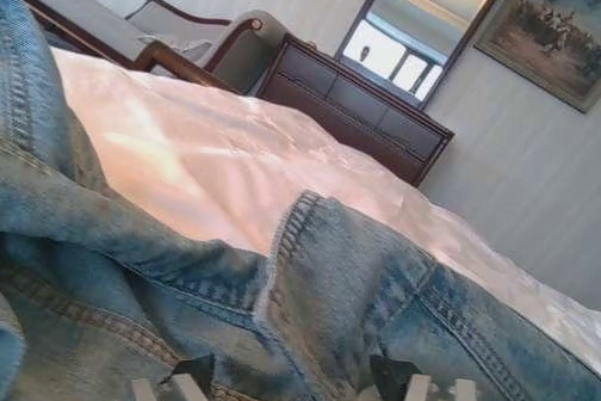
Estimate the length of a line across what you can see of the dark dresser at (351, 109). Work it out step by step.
Physical size ≈ 112.5 cm
Opposite edges: (273, 65), (436, 158)
Size in pixels = √((436 − 273)² + (158 − 65)²) = 188 px
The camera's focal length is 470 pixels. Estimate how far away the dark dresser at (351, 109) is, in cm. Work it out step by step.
Distance from the camera = focal length × physical size ÷ size in pixels = 470 × 112.5 ÷ 188 = 281.2 cm
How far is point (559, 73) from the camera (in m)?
2.849
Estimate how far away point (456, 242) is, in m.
0.936
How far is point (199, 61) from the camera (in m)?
2.728
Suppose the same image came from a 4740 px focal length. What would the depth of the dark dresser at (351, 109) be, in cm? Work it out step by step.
Distance from the camera = focal length × physical size ÷ size in pixels = 4740 × 112.5 ÷ 188 = 2836.4 cm
